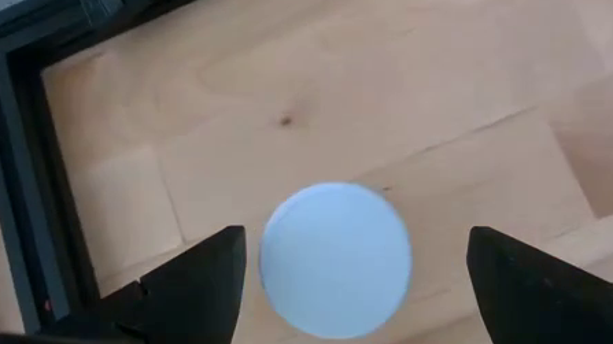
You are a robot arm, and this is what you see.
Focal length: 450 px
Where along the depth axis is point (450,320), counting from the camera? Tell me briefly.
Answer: That's 16.8 cm.
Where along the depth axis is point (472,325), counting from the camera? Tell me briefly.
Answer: That's 16.8 cm.
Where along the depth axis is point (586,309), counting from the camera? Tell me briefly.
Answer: That's 6.5 cm.
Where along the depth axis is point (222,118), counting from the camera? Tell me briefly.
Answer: That's 19.0 cm.
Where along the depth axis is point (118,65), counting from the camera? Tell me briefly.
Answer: That's 20.0 cm.
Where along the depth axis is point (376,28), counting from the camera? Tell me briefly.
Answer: That's 18.9 cm.
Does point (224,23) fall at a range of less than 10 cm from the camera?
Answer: No
